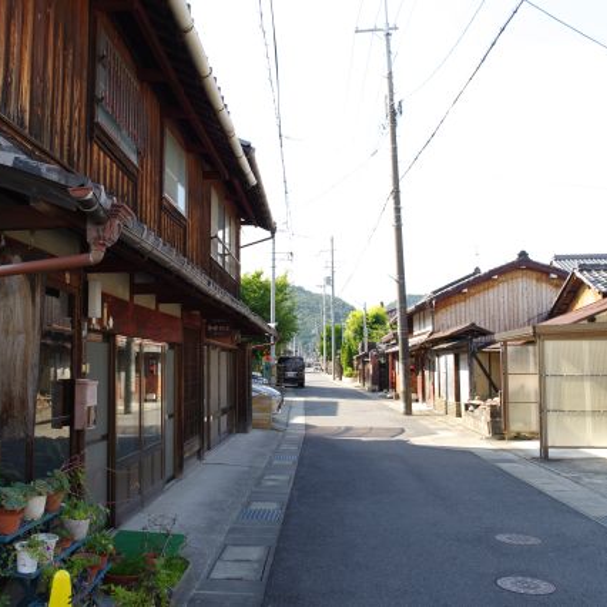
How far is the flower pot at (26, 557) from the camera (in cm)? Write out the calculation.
Endpoints: (26, 541), (26, 574)
Physical span: about 21.3 cm
Span in the image = 574 - 541 = 33 px
Focal length: about 670 px
Distance = focal length * physical span / span in the image = 670 * 21.3 / 33 = 432.5 cm
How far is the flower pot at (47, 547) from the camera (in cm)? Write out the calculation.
Endpoints: (49, 532), (49, 562)
Physical span: about 19.6 cm
Span in the image = 562 - 532 = 30 px
Distance = focal length * physical span / span in the image = 670 * 19.6 / 30 = 437.7 cm
